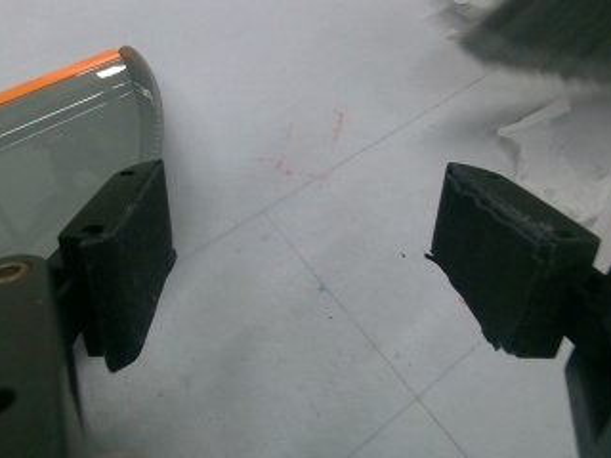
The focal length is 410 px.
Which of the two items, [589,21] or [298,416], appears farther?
[589,21]

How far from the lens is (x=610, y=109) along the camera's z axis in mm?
209

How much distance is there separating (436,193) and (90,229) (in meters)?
0.146

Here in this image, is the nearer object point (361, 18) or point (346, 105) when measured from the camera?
point (346, 105)

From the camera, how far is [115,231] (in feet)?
0.240

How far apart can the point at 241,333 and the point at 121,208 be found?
0.081 meters

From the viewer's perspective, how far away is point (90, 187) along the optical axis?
0.580 ft

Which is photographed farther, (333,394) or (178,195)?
(178,195)

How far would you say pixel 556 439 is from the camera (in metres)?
0.138

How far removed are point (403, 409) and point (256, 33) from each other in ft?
0.676

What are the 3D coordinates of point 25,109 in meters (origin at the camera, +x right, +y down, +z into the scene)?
(-0.140, -0.060, 0.196)

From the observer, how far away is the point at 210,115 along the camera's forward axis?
202 millimetres

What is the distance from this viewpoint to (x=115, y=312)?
2.96 inches

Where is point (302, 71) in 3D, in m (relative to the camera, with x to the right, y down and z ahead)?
(-0.002, -0.084, 0.219)

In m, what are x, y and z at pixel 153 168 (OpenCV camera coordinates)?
(-0.038, -0.015, 0.099)

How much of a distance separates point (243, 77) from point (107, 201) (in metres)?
0.151

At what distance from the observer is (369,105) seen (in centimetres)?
20.8

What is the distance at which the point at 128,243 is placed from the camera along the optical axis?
78 mm

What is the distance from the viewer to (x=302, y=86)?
21.4cm

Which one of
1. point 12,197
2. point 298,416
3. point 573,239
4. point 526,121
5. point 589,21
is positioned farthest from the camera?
point 589,21

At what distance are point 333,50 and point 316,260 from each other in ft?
0.420

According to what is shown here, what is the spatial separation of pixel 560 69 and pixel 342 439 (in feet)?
0.695

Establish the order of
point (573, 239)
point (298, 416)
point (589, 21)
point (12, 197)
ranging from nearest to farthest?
point (573, 239) < point (298, 416) < point (12, 197) < point (589, 21)
